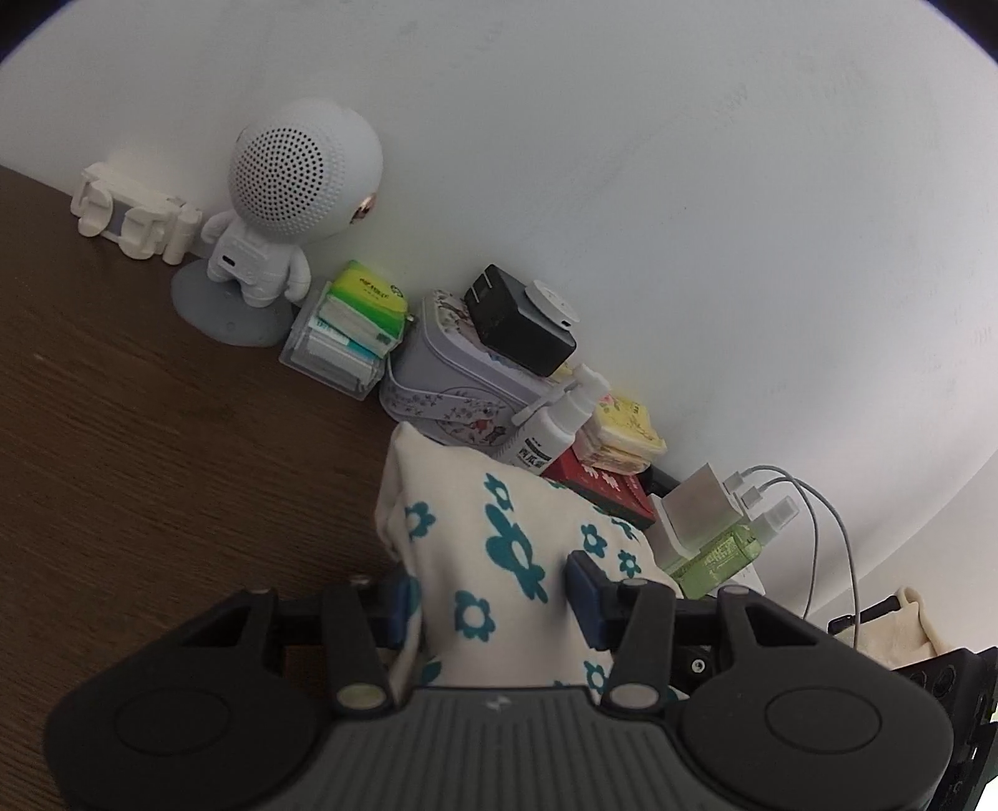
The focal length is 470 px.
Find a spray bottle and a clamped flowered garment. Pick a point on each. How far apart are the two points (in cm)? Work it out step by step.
Spray bottle: at (546, 435), depth ≈ 26.6 cm
Clamped flowered garment: at (483, 536), depth ≈ 13.8 cm
Difference across the image ≈ 4.7 cm
Depth difference = 26.6 − 13.8 = 12.8 cm
Straight-line distance = √(difference across the image² + depth difference²) = √(4.7² + 12.8²) = 13.6 cm
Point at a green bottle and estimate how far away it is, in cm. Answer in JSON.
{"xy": [740, 544], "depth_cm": 32.8}
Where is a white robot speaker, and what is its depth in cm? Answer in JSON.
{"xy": [306, 167], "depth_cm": 17.0}
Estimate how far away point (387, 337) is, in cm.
24.7
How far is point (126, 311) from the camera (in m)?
0.170
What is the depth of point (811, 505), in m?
0.560
